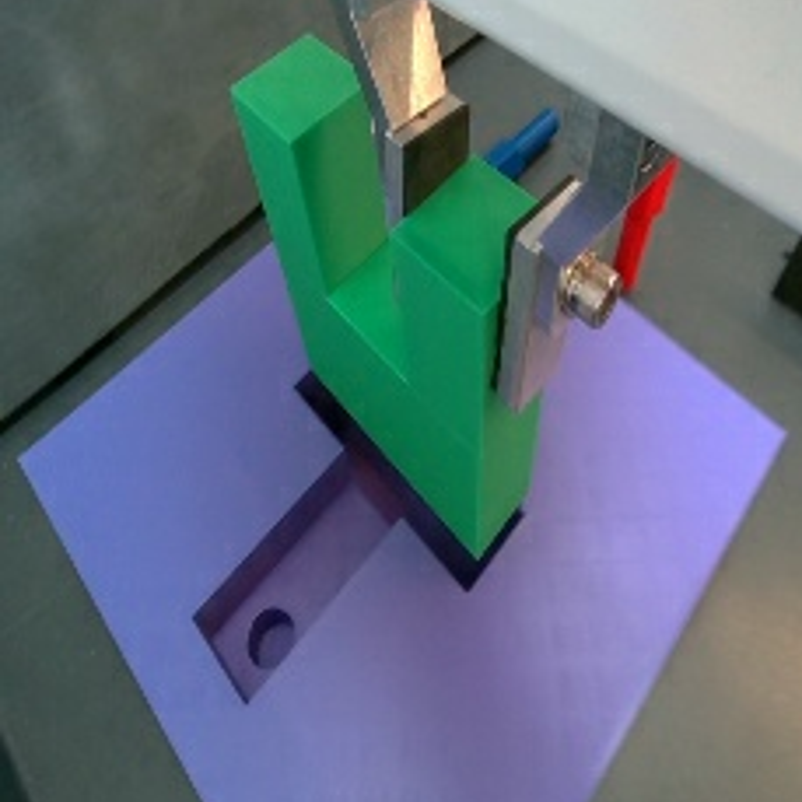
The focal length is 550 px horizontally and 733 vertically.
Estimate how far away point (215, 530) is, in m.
0.214
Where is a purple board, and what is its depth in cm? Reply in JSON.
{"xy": [425, 726], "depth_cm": 18.4}
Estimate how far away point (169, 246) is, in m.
0.335
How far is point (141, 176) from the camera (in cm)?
32.4
